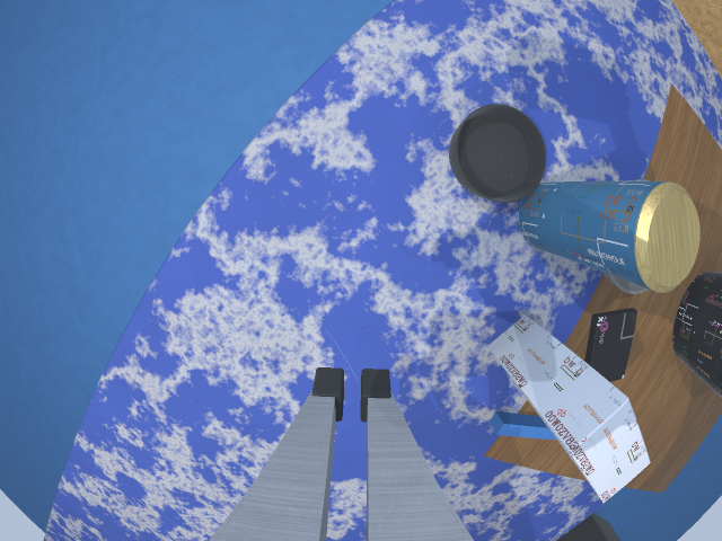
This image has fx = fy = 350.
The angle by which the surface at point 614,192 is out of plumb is 0°.
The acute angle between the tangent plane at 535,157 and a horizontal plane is 85°.
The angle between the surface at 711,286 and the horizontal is 82°.
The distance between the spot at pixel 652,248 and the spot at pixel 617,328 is 19cm.
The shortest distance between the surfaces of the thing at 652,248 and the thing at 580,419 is 5cm.
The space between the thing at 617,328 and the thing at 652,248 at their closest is 8cm.
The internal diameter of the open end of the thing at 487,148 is 7cm.
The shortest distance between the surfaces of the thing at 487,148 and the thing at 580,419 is 9cm.
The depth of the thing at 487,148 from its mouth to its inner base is 2cm.
